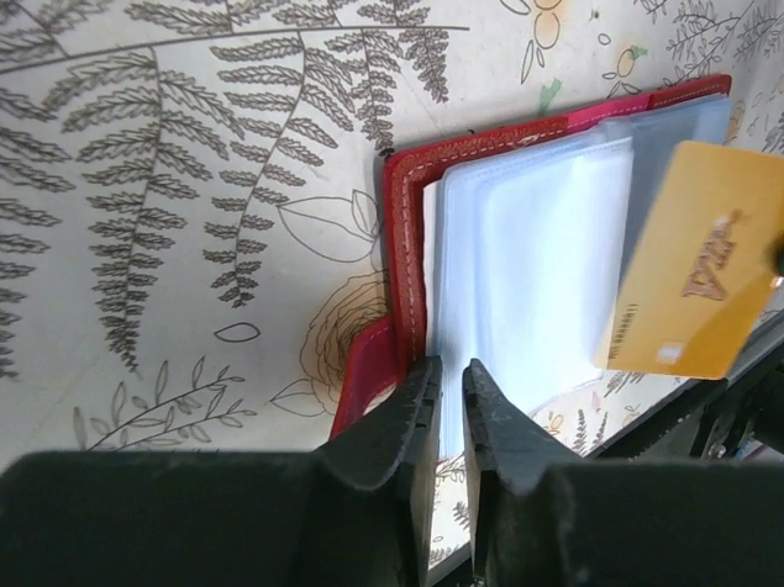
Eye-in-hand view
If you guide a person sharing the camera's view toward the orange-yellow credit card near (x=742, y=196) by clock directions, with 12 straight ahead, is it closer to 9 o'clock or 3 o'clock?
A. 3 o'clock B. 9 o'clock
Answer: A. 3 o'clock
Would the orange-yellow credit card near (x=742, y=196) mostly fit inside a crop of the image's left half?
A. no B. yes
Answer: A. no
